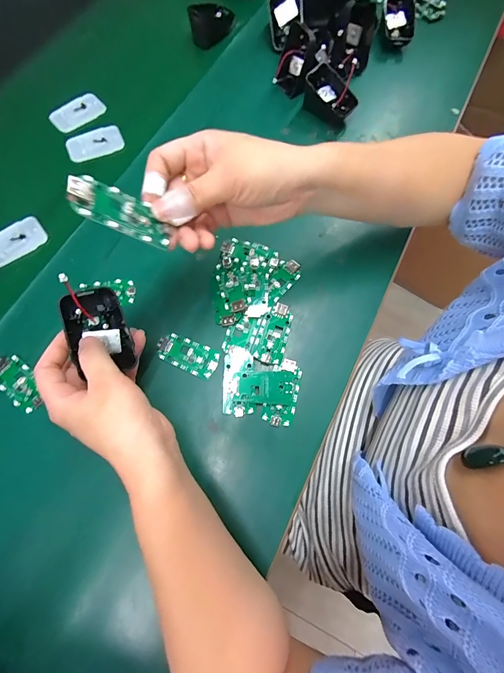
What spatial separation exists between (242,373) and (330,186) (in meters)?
0.179

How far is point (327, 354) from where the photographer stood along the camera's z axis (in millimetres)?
327

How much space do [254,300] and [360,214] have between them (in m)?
0.130

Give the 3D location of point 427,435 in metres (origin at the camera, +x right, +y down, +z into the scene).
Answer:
(0.128, 0.072, 0.227)

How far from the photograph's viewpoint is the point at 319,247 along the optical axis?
0.358 m

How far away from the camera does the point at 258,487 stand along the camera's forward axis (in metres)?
0.287

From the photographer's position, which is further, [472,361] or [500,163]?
[500,163]

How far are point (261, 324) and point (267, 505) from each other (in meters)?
0.170

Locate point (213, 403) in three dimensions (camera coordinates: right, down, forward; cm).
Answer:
(-3.8, 6.6, 30.7)

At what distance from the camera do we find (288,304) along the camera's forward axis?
340 mm

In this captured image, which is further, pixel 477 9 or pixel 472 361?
pixel 477 9

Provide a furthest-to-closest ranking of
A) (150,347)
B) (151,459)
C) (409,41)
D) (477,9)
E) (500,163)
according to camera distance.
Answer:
(477,9)
(409,41)
(150,347)
(500,163)
(151,459)

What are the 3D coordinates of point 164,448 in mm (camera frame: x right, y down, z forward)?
(-60, 76, 212)

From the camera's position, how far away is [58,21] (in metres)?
1.512

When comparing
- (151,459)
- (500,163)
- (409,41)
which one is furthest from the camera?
(409,41)

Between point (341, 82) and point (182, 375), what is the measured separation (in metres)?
0.430

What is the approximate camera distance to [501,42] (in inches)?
28.83

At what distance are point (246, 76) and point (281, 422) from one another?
0.466 metres

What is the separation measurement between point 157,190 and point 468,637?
0.303 metres

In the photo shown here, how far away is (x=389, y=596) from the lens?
0.216 metres

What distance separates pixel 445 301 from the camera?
1.132m

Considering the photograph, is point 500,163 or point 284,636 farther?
point 500,163

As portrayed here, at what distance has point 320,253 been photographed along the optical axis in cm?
35.7
